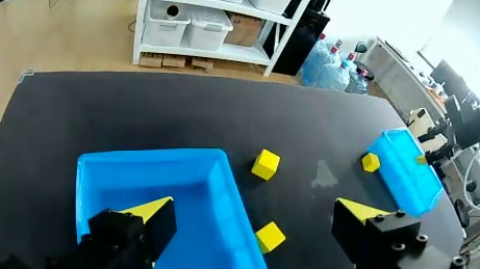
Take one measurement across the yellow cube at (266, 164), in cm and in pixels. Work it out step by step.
True size: about 4.2 cm
Edge pixels: (260, 177), (272, 153)
Apparent size = sqrt((272 - 260)^2 + (177 - 153)^2) = 27 px
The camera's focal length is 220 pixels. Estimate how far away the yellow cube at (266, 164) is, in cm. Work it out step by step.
Distance from the camera = focal length * true size / apparent size = 220 * 4.2 / 27 = 34.2 cm
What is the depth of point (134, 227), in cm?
6.5
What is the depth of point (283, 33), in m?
1.67
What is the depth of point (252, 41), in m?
1.74
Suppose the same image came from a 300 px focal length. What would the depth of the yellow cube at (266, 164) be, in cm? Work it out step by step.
Distance from the camera = focal length * true size / apparent size = 300 * 4.2 / 27 = 46.7 cm
